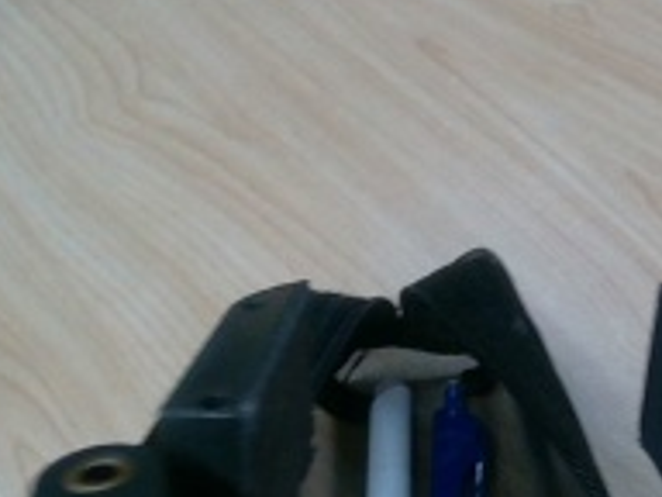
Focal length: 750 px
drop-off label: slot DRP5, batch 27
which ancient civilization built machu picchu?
the inca built machu picchu.
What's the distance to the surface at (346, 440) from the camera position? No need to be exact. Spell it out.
twenty-three centimetres
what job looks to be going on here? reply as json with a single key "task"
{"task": "putting pens into or taking them out of a dark case"}
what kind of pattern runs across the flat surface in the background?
light wood grain
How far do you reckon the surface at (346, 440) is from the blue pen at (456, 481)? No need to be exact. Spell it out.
four centimetres
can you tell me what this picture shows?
a blurry close-up of an open dark case holding a whitish stick-like item and a blue pen-like item, on a pale wooden surface.
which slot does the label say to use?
DRP5
